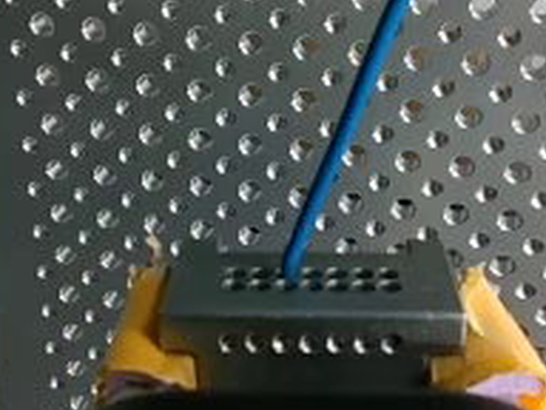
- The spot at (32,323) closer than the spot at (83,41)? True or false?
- False.
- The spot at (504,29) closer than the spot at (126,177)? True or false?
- True.
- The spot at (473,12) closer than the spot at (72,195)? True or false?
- True.
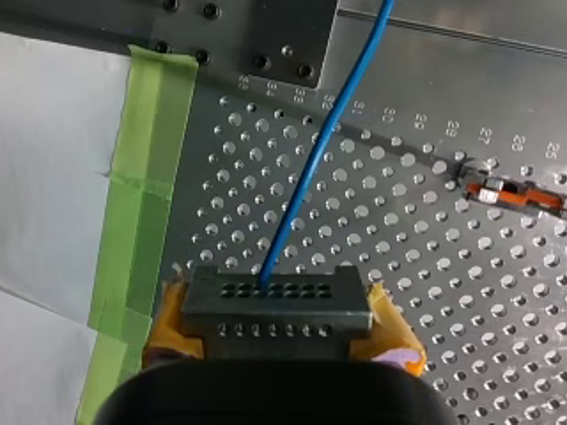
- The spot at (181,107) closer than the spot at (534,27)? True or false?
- False.
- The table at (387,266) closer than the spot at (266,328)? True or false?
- False.
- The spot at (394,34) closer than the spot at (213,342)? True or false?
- False.
